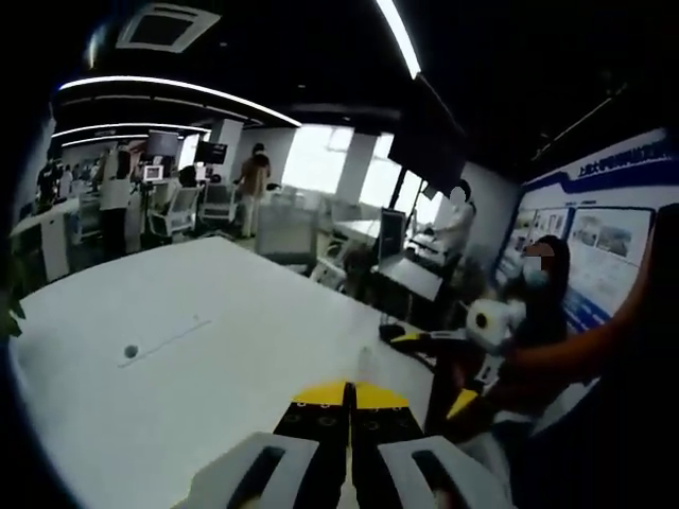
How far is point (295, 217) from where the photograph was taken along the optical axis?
1425 millimetres

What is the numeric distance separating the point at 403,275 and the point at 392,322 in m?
0.235

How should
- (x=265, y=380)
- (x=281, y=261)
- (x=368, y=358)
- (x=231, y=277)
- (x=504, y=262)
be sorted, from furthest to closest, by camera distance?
1. (x=504, y=262)
2. (x=281, y=261)
3. (x=231, y=277)
4. (x=368, y=358)
5. (x=265, y=380)

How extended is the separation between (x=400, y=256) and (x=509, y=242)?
3052mm

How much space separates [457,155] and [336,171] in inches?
156.67

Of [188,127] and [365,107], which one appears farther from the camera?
[188,127]

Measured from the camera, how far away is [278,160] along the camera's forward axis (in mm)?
4735

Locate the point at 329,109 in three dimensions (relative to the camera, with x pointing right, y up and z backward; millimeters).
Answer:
(-404, 3088, -3322)

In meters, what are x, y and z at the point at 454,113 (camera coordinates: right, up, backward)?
(1.460, 2.288, -2.304)

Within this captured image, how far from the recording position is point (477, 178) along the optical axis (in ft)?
10.914

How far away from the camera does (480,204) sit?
341.7 centimetres

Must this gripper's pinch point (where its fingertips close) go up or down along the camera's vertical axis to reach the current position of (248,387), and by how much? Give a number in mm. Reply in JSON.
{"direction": "down", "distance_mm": 164}

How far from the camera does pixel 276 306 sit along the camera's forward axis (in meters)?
0.635

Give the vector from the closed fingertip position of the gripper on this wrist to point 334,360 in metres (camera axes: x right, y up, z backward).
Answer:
(-0.037, -0.150, -0.385)

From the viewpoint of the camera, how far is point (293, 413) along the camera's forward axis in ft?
0.258

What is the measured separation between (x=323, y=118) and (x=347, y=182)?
1.623 m

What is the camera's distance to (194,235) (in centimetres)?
238.1

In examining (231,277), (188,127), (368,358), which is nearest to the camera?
(368,358)

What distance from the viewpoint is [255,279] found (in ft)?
2.447

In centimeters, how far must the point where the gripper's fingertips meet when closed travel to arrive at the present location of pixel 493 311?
26.3

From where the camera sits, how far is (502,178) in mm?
3141

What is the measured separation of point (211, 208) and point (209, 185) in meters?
0.315

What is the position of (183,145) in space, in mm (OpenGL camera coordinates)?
(-4747, 3676, -4172)

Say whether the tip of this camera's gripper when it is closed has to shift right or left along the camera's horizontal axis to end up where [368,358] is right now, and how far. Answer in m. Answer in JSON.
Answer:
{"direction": "right", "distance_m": 0.047}

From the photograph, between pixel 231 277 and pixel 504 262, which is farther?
pixel 504 262

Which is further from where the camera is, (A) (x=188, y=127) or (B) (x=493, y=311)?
(A) (x=188, y=127)

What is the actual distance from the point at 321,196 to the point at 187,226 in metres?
3.093
